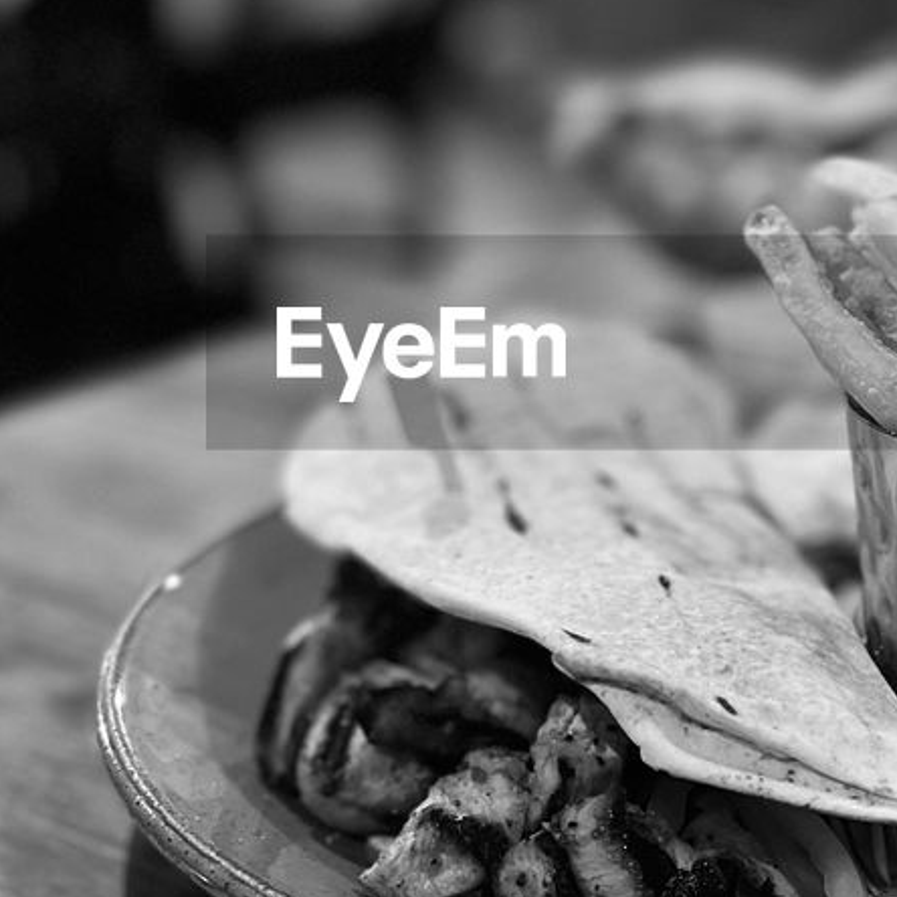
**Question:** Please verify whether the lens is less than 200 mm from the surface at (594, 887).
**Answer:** no

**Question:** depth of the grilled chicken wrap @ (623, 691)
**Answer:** Maybe 50.8 cm.

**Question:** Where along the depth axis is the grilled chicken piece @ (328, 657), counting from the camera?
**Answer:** Approximately 56.3 cm.

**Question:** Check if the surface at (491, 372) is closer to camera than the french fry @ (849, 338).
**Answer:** no

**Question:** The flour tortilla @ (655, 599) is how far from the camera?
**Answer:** Roughly 53.2 cm from the viewpoint.

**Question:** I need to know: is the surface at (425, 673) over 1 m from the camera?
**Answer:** no

